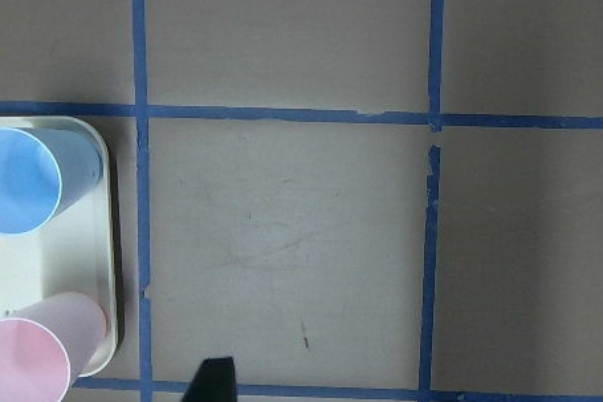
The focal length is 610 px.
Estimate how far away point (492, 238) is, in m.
0.513
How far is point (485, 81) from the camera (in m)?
0.495
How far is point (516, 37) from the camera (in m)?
0.490
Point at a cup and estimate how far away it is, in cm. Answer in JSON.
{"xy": [27, 357], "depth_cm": 47.5}
